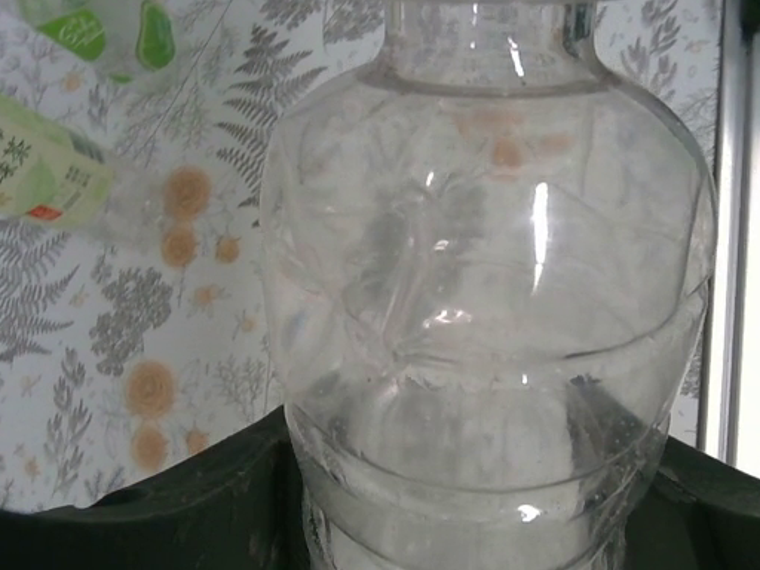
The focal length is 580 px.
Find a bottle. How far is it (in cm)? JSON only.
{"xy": [48, 177], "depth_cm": 31.9}
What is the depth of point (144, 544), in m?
0.06
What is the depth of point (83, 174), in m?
0.34
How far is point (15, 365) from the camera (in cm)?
44.1
